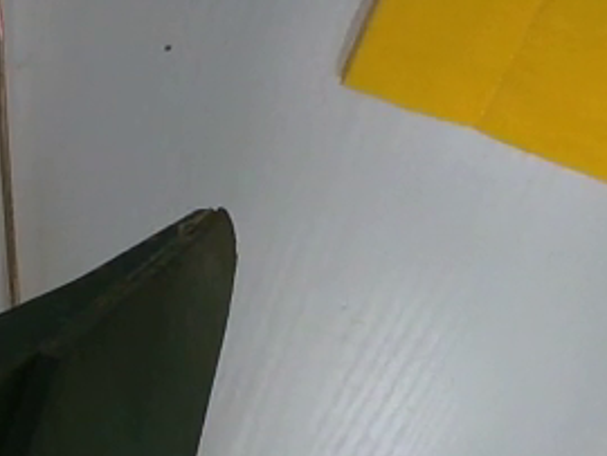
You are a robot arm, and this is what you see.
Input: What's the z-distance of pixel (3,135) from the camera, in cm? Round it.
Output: 25 centimetres
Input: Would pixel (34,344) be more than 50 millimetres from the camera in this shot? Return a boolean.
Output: true
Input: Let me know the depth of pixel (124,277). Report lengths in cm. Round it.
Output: 12 centimetres
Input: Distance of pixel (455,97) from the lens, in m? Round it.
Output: 0.24 metres
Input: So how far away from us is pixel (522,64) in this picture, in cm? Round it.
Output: 23 centimetres
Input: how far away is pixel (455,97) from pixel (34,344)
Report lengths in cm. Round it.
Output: 17 centimetres
